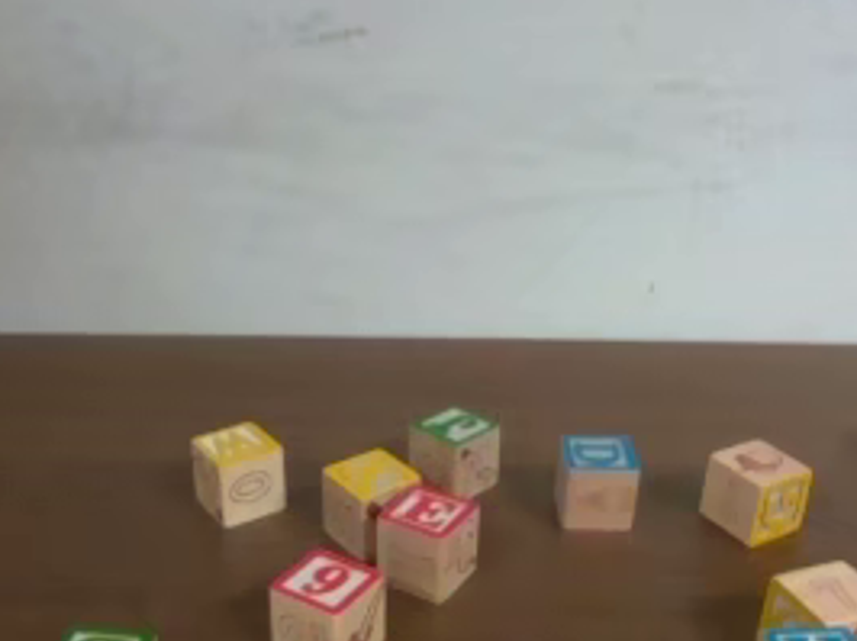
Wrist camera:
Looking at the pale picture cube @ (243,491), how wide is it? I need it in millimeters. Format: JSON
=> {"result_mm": 38}
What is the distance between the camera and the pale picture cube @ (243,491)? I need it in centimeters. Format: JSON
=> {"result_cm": 44.7}
